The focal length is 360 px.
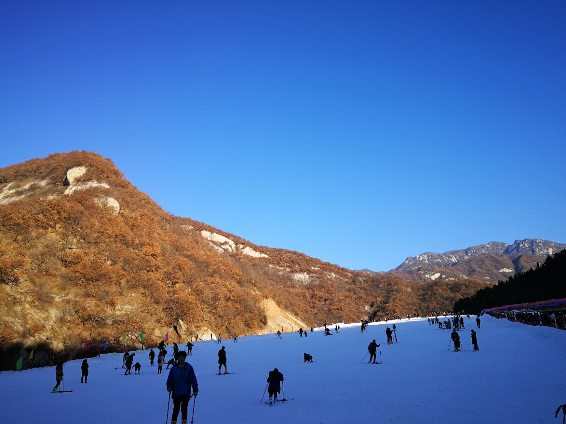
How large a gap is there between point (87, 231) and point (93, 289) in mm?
9528

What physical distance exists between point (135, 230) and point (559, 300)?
49709 millimetres

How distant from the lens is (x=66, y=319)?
34.1m

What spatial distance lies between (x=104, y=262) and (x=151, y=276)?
619 cm

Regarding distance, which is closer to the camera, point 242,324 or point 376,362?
point 376,362

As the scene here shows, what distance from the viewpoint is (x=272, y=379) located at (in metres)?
11.6

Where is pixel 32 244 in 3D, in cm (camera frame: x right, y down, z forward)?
(-2713, 347, 3888)

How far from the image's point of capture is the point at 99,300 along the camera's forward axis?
3838 cm

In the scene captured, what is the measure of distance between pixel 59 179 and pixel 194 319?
110 ft

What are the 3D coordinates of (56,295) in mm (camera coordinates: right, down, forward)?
(-22314, 8251, 35344)

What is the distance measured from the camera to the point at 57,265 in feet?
126

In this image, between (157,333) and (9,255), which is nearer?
(9,255)

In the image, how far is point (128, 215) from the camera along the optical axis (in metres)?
54.5

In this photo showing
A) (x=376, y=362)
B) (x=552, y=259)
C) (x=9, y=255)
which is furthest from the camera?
(x=552, y=259)

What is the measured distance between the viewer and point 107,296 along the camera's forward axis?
39438mm

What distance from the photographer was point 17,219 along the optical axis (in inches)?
1567

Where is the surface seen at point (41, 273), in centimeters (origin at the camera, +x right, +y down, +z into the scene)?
(-2451, 626, 3641)

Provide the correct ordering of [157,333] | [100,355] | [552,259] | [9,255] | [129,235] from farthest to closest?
[552,259]
[129,235]
[157,333]
[9,255]
[100,355]

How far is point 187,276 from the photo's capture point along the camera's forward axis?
54219 mm

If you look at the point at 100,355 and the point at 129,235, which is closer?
the point at 100,355

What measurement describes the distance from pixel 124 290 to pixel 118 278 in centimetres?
167

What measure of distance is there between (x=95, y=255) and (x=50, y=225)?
20.8ft

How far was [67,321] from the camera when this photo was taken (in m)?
34.0
